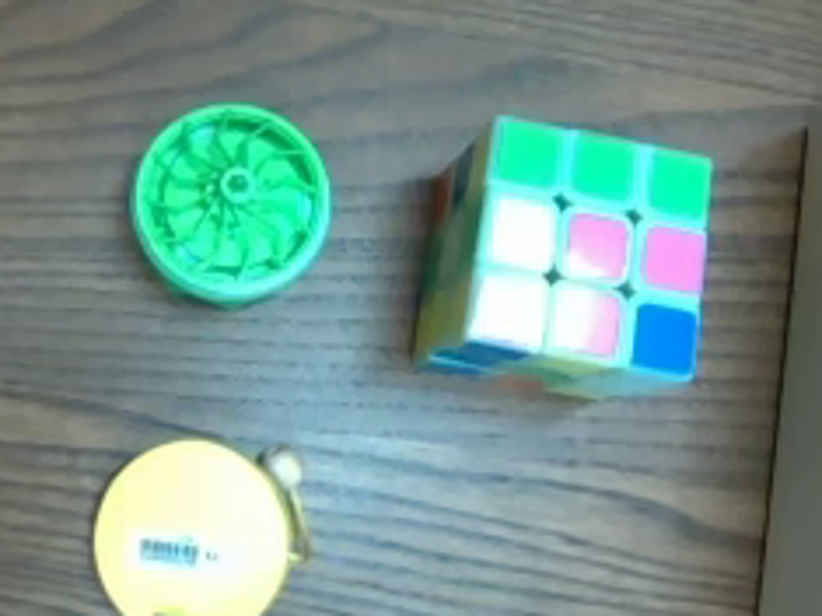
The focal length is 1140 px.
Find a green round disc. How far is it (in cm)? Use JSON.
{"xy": [232, 180], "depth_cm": 29.5}
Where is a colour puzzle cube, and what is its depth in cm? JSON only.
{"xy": [564, 211], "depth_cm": 27.0}
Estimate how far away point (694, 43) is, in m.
0.345
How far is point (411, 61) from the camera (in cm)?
33.1
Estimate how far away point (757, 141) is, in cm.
34.2
